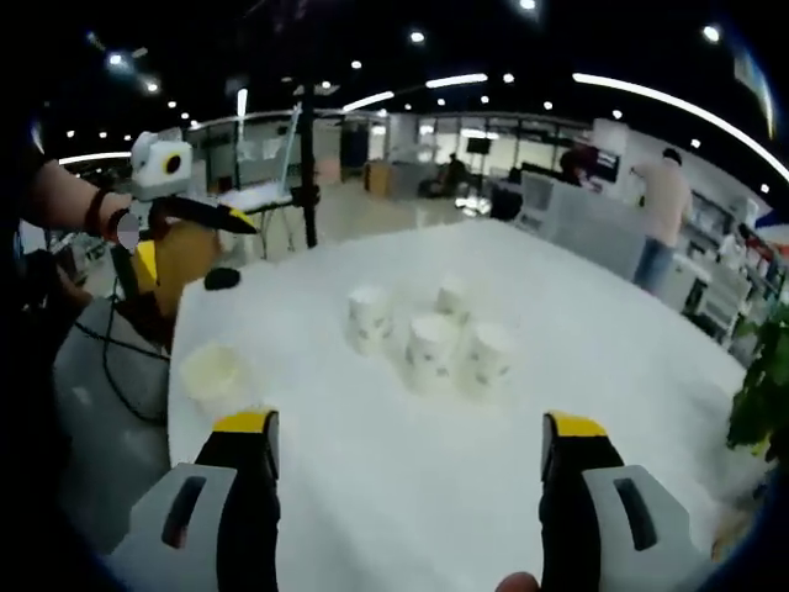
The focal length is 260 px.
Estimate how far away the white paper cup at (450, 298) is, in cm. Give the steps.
Physical size ≈ 4.4 cm
Endpoints: (437, 295), (467, 302)
Apparent size = √((467 − 437)² + (302 − 295)²) = 31 px
Distance from the camera = focal length × physical size / apparent size = 260 × 4.4 / 31 = 36.9 cm
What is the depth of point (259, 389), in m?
0.287
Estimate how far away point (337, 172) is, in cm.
497.0
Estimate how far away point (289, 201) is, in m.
0.566
